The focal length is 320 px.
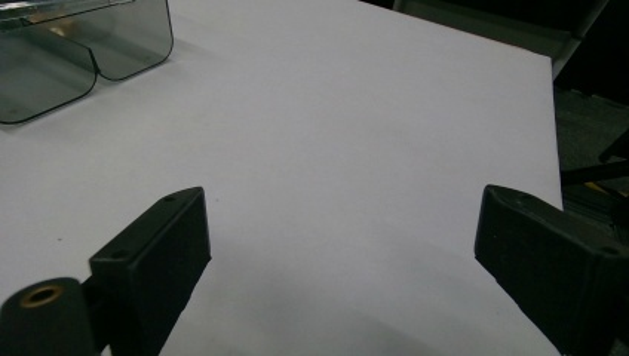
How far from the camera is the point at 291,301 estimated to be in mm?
122

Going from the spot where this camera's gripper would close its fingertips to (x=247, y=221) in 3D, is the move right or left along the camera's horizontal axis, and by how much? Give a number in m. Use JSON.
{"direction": "left", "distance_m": 0.039}

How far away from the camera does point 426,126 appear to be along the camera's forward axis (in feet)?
0.714

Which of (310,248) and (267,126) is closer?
(310,248)

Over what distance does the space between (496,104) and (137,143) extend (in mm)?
255

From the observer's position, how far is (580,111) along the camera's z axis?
5.016ft

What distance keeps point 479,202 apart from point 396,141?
0.059 m

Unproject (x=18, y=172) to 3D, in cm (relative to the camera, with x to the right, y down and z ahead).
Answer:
(-13.7, -0.2, 14.8)

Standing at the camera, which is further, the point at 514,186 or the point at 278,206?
the point at 514,186

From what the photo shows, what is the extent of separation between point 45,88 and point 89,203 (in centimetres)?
8.1

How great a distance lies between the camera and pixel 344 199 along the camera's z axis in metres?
0.162

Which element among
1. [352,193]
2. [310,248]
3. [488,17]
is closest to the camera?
[310,248]

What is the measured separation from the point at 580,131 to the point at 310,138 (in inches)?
66.55

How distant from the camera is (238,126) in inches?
7.57

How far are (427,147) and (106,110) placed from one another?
0.194 metres

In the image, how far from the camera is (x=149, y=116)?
0.188 meters

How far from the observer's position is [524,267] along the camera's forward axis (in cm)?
7.7

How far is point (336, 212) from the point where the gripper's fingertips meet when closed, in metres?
0.044

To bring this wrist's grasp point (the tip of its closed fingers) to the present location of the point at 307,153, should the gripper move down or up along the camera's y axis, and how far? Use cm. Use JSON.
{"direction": "up", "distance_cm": 2.0}

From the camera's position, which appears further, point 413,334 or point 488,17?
point 488,17

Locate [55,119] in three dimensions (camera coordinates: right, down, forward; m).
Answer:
(-0.143, -0.032, 0.177)

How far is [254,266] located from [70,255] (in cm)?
7.1

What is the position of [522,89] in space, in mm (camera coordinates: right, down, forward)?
(182, -77, 278)

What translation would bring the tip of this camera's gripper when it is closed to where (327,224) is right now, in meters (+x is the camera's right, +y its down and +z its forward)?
(-0.003, 0.015, 0.037)

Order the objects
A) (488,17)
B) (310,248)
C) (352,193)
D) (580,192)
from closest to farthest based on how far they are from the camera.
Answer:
(310,248) → (352,193) → (580,192) → (488,17)

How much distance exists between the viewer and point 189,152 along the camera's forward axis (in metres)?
0.171

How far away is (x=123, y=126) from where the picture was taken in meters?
0.179
